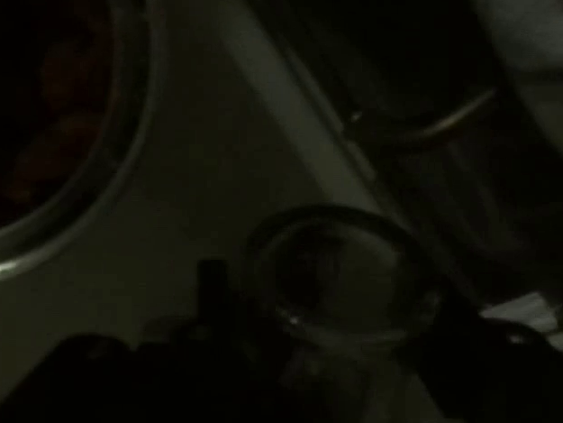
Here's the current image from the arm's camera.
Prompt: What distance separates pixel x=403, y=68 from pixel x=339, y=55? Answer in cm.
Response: 1.7 cm

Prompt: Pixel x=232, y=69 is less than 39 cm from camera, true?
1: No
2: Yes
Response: 2: Yes

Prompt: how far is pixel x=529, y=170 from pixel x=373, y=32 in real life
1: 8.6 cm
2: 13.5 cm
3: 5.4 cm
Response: 3: 5.4 cm

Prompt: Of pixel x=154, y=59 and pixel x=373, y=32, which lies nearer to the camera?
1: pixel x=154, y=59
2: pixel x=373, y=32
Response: 1: pixel x=154, y=59

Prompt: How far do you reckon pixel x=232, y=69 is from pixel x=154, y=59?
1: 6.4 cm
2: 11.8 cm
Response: 1: 6.4 cm

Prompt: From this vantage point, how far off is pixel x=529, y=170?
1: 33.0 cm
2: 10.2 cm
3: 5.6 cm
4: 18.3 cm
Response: 4: 18.3 cm

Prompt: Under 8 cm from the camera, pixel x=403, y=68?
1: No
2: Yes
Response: 1: No

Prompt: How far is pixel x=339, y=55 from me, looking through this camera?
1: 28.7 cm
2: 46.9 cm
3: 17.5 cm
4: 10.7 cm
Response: 3: 17.5 cm

